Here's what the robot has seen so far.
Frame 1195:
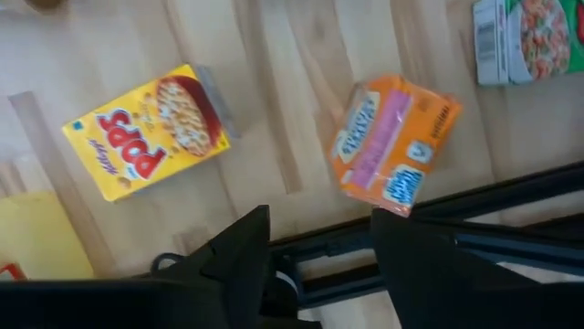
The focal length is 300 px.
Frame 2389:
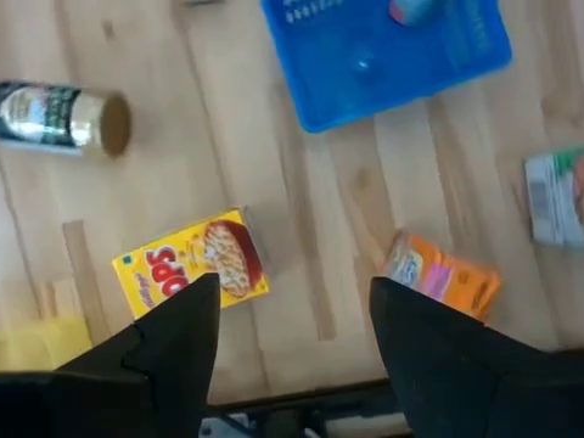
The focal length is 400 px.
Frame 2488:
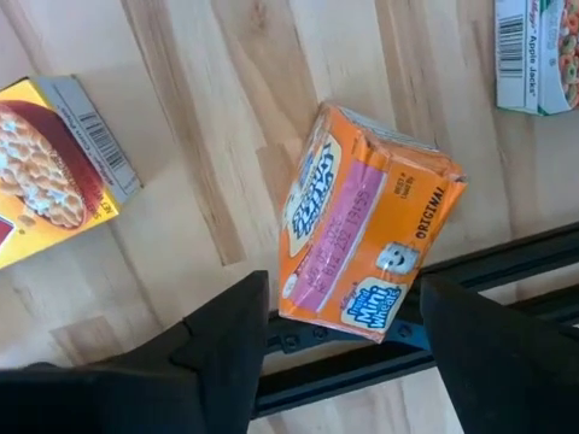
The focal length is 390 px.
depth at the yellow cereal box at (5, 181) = 193 millimetres
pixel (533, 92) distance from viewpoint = 199 millimetres
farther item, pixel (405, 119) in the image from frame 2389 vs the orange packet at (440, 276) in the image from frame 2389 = pixel (405, 119) in the image from frame 2389
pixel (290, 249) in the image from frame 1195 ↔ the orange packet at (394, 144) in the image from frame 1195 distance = 172 millimetres
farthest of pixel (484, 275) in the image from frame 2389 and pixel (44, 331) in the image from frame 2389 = pixel (44, 331) in the image from frame 2389
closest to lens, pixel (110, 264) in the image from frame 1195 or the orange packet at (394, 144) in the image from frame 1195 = the orange packet at (394, 144) in the image from frame 1195
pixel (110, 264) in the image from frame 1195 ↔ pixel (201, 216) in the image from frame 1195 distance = 114 millimetres
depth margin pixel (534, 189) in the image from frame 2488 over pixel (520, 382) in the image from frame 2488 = 200 millimetres
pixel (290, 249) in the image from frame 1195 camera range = 288 millimetres
